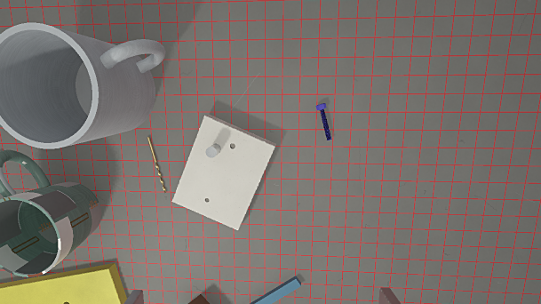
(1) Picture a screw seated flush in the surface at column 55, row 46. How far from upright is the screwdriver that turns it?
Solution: About 90°.
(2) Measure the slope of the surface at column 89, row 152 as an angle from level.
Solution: About 0°.
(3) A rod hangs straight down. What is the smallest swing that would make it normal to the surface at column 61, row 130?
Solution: About 90°.
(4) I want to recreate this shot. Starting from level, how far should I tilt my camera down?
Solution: About 81°.
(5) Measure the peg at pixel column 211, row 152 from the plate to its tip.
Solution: About 2.0 centimetres.
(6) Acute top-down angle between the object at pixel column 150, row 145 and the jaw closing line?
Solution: About 77°.
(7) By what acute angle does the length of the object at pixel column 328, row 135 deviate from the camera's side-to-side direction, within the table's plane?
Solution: About 74°.
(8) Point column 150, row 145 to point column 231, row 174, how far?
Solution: About 8.6 centimetres.
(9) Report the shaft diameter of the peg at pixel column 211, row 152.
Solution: About 1.0 centimetres.
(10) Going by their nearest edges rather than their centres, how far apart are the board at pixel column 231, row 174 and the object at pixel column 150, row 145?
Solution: About 1.2 centimetres.
